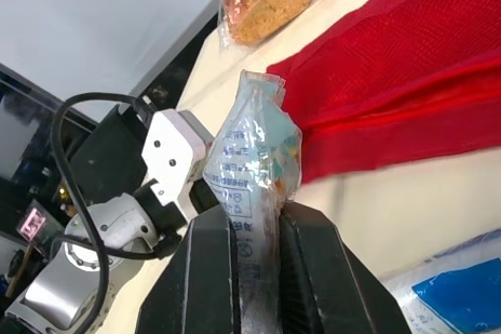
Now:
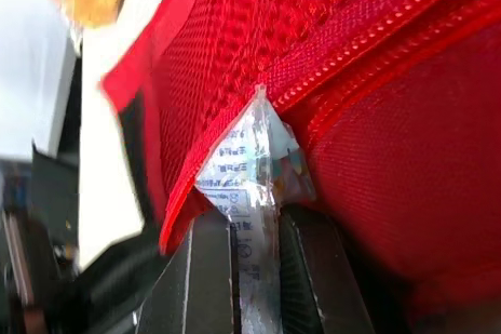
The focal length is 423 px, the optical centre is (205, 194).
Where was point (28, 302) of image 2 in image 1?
hidden
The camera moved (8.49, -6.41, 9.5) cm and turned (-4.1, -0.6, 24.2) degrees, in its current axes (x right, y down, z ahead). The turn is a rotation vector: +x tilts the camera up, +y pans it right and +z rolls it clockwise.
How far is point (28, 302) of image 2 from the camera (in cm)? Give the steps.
Match in image 1: hidden, so can't triangulate
Depth ≈ 13.9 cm
